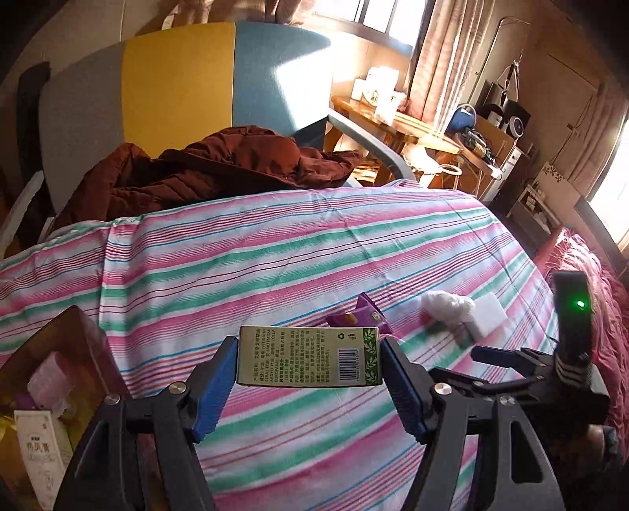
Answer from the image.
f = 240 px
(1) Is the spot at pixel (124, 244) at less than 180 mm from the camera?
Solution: no
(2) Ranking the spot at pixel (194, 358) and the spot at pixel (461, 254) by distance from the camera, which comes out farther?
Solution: spot at pixel (461, 254)
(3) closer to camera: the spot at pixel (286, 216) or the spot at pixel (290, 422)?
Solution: spot at pixel (290, 422)
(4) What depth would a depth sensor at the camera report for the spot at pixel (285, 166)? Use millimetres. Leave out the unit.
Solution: 465
